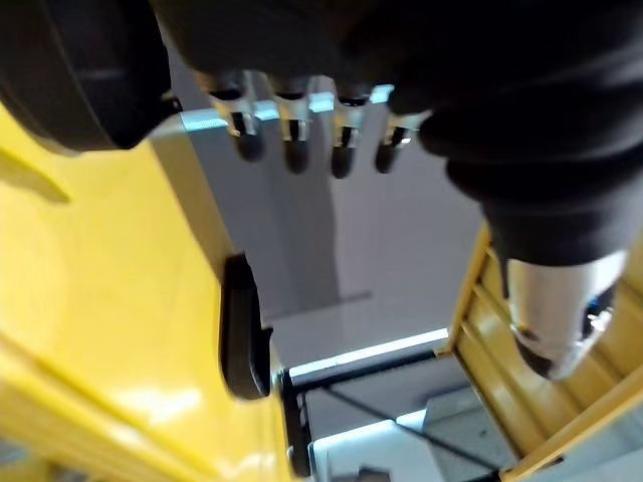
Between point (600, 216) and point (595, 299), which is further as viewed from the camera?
point (595, 299)

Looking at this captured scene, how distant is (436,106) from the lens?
107 millimetres

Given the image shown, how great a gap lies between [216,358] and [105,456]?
0.23 m

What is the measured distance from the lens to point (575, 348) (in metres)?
0.17

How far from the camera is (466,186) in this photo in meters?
0.12

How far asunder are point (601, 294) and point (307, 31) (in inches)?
6.65

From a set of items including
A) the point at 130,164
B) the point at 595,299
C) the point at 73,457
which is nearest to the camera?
the point at 595,299

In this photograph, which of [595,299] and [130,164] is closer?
[595,299]

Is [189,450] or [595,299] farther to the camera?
[189,450]

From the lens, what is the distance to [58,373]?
0.16m

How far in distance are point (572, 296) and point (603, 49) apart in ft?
0.35

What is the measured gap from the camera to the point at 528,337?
0.18 m

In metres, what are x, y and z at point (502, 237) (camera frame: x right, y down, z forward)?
(0.077, -0.010, 0.139)

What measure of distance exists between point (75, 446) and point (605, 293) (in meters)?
0.29

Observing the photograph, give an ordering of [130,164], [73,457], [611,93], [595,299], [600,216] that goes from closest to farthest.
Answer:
[611,93]
[600,216]
[595,299]
[73,457]
[130,164]

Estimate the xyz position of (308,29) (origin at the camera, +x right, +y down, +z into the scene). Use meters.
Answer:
(-0.007, -0.081, 0.111)

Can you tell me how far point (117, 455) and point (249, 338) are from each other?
250 mm

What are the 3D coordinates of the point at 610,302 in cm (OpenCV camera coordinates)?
(13.7, 2.1, 15.2)

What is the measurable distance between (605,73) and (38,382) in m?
0.24

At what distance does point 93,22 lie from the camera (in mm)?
161

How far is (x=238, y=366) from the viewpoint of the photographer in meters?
0.42

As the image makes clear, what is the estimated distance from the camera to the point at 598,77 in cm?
8.1

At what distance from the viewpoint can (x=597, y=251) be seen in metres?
0.12
